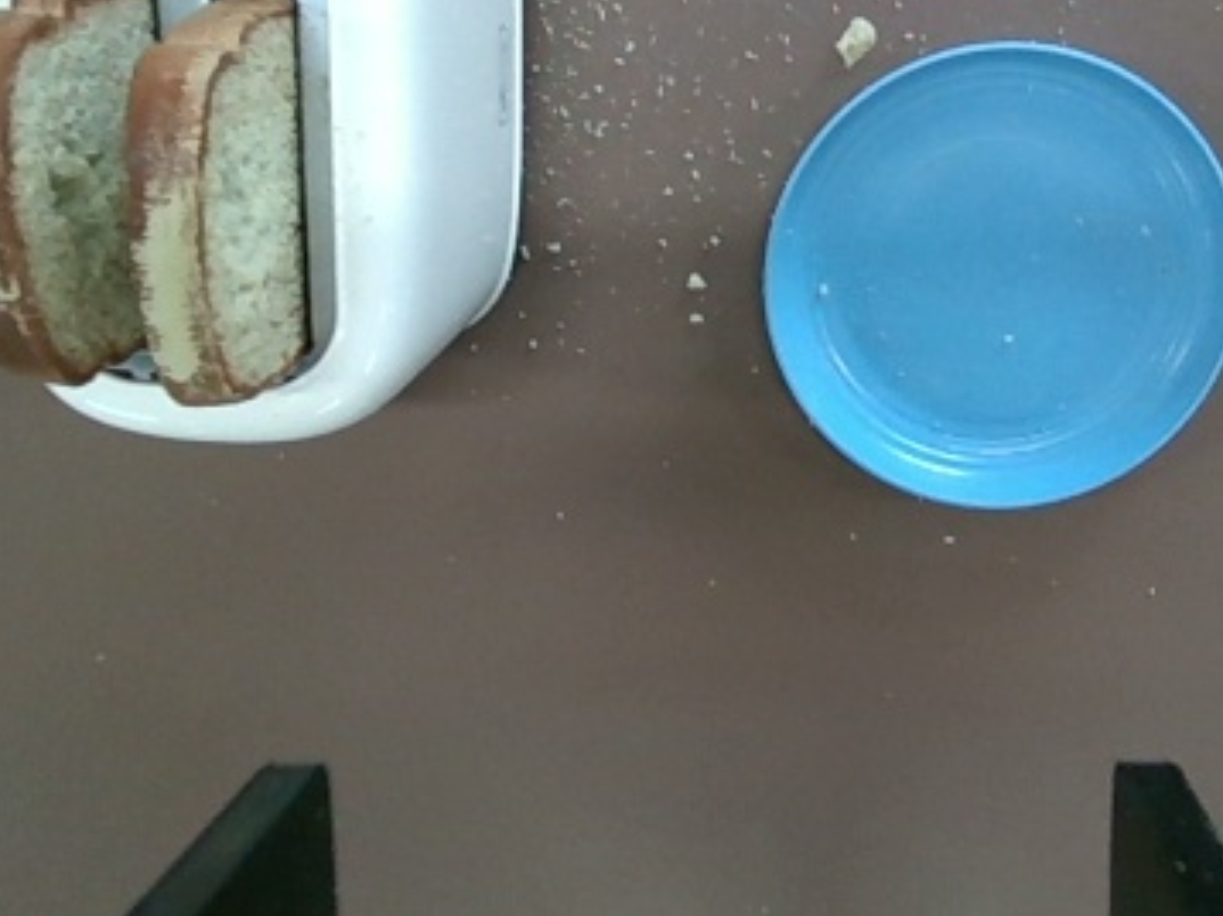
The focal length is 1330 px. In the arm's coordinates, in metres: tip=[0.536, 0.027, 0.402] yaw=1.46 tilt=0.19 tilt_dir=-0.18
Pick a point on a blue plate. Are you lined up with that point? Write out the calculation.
Blue plate: pixel (1009, 258)
Going straight down, the gripper lands at: (795, 186)
Offset right in the picture: about 0.088 m
Offset up in the picture: about -0.035 m
Picture right, in the arm's axes = (cos(yaw), sin(yaw)) = (cos(1.46), sin(1.46)) = (0.111, 0.994)
Picture up, in the arm's axes = (-sin(yaw), cos(yaw)) = (-0.994, 0.111)
Move = offset right * picture right + offset up * picture up = 0.088 * (0.111, 0.994) + (-0.035) * (-0.994, 0.111) = (0.045, 0.084) m
New position = tip + move = (0.536, 0.027) + (0.045, 0.084) = (0.581, 0.111) m
Length of the move = sqrt(0.045^2 + 0.084^2) = 0.095 m
Lined up (within 0.02 m)? 0.095 >= 0.02, so no
